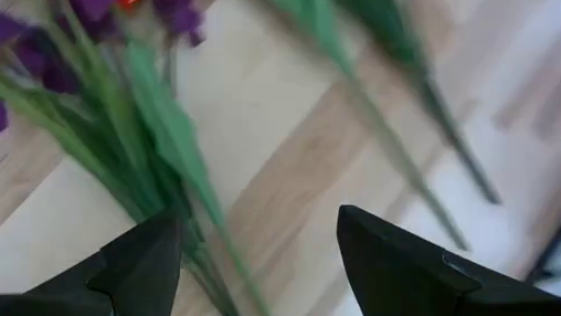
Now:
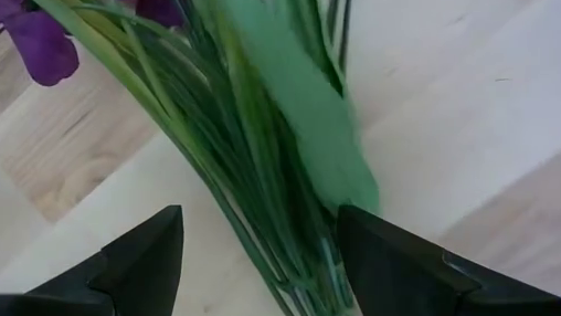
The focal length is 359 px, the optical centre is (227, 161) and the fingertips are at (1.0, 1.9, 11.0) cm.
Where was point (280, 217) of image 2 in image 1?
[155, 198]
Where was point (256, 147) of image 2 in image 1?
[134, 158]
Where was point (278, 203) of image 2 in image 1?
[153, 190]
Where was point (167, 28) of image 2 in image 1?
[62, 93]
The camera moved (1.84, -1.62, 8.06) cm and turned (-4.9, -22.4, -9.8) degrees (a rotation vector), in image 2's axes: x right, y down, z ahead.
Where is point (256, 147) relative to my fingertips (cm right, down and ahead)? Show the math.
In image 1: (134, 158)
Lens distortion: small
Without the rotation = (134, 158) rotated by (4.9, 22.4, 9.8) degrees = (280, 124)
Shift in x = 280 - 256 = 24 px
Pixels from centre = 280 - 227 = 53 px
Depth = (focal length * move right - pixels from centre * move ahead) / shift = (359 * 1.84 - 53 * 8.06) / 24 = (660.56 - 427.18) / 24 = 233.38 / 24 = 9.7 cm
Right of the camera = (x - centre x) * depth / focal length = (256 - 227) * 9.7 / 359 = 0.8 cm
Down from the camera = (y - centre y) * depth / focal length = (147 - 161) * 9.7 / 359 = -0.4 cm
Offset = (right, down, depth) - fingertips = (0.8, -0.4, 9.7) - (1.0, 1.9, 11.0) = (-0.2, -2.3, -1.3) cm
Between the fingers? no
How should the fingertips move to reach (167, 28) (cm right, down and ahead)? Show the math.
In image 1: (62, 93)
Lens distortion: small
Without the rotation = (62, 93) rotated by (4.9, 22.4, 9.8) degrees = (226, 54)
Shift in x = 226 - 167 = 59 px
Pixels from centre = 226 - 227 = -1 px
Depth = (focal length * move right - pixels from centre * move ahead) / shift = (359 * 1.84 - (-1) * 8.06) / 59 = (660.56 - (-8.06)) / 59 = 668.62 / 59 = 11.3 cm
Right of the camera = (x - centre x) * depth / focal length = (167 - 227) * 11.3 / 359 = -1.9 cm
Down from the camera = (y - centre y) * depth / focal length = (28 - 161) * 11.3 / 359 = -4.2 cm
Offset = (right, down, depth) - fingertips = (-1.9, -4.2, 11.3) - (1.0, 1.9, 11.0) = (-2.9, -6.1, 0.3) cm
Between the fingers? no
